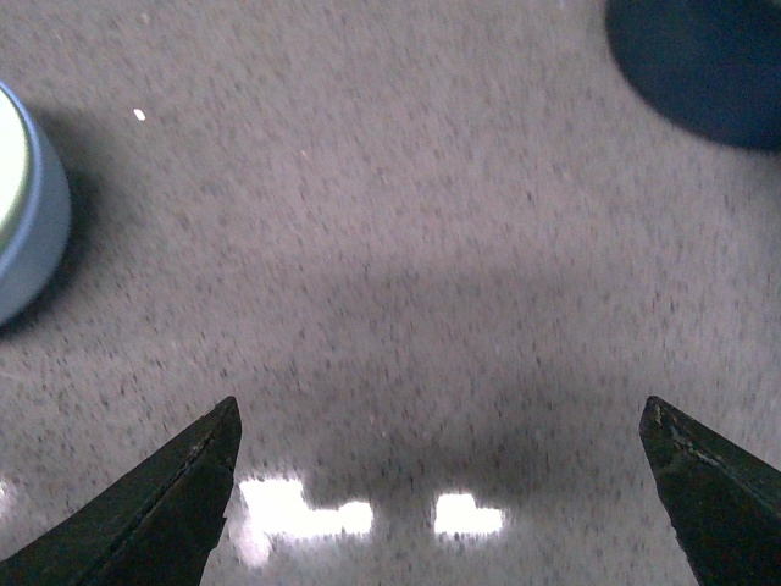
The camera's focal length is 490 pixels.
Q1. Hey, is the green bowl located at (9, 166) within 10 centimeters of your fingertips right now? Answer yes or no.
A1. No

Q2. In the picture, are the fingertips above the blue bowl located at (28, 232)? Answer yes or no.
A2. No

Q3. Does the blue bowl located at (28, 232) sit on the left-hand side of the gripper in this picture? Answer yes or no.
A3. Yes

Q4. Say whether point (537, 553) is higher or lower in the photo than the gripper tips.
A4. Lower

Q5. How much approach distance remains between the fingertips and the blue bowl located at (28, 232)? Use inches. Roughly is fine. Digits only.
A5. 4

